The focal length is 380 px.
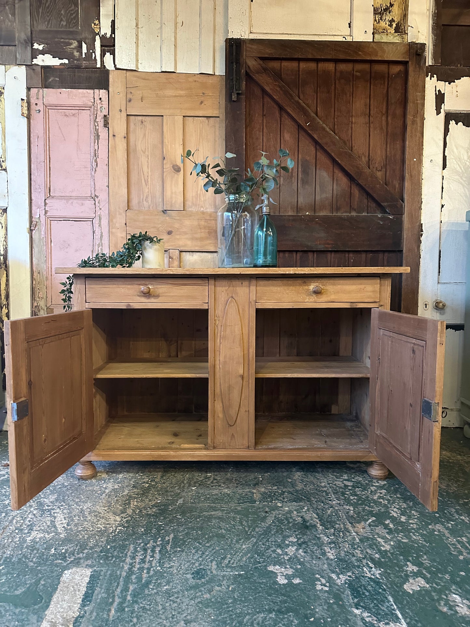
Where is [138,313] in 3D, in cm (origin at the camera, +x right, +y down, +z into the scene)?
(-56, 0, 222)

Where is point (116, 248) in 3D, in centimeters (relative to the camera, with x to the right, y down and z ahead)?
(-68, -37, 218)

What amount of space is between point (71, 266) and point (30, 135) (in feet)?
2.57

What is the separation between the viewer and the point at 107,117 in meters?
2.15

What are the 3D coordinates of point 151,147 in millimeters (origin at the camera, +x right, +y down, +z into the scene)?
(-473, -938, 2164)

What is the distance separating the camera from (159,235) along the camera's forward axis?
2.17m

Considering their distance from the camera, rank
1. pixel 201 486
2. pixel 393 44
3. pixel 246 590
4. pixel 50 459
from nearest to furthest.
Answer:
pixel 246 590 → pixel 50 459 → pixel 201 486 → pixel 393 44

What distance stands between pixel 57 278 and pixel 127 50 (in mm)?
1329

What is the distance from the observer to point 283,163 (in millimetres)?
2172

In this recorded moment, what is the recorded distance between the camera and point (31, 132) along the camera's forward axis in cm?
216

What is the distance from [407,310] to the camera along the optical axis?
224 cm

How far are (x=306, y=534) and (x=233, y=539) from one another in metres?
0.25

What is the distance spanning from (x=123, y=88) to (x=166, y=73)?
0.83 feet

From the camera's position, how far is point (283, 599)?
1.05 metres

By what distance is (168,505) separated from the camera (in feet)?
4.89

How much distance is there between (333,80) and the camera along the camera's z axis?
2.15 meters

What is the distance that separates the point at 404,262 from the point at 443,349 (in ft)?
3.63

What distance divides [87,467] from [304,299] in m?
1.21

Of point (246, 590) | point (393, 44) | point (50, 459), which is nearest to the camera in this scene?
point (246, 590)

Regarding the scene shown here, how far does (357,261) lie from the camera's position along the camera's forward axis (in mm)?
2197

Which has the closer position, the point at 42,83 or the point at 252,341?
the point at 252,341

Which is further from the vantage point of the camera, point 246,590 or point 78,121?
point 78,121
